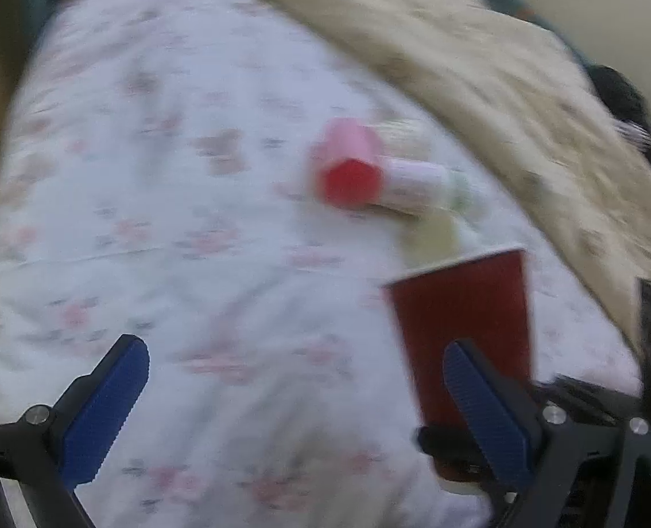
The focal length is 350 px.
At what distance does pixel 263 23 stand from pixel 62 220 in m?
0.471

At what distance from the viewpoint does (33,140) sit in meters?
0.238

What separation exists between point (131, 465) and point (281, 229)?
0.782 ft

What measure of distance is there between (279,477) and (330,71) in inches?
20.83

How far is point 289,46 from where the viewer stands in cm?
48.3

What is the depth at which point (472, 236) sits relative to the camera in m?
0.340

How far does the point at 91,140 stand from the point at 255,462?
0.318m

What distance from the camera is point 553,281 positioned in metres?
0.451

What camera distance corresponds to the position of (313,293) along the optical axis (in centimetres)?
31.1

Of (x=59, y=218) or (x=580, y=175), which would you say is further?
(x=580, y=175)

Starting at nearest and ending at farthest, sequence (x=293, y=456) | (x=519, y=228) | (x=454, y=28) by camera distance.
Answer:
(x=293, y=456) < (x=519, y=228) < (x=454, y=28)

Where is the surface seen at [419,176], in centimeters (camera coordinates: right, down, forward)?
(10.2, -9.1, 35.9)

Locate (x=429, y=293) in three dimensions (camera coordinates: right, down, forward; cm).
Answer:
(5.2, 1.5, 17.2)

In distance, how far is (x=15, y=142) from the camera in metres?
0.235

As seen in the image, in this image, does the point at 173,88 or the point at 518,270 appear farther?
the point at 173,88

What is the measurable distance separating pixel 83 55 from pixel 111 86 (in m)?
0.071

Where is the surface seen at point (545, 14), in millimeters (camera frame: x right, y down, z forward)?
(886, -932, 909)

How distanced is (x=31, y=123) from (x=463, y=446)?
439mm

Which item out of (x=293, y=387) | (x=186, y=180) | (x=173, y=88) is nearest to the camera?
(x=293, y=387)

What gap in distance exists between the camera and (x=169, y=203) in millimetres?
288

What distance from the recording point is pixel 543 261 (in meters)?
0.463

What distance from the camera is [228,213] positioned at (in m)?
0.311

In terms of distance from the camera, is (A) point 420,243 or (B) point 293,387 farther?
(A) point 420,243
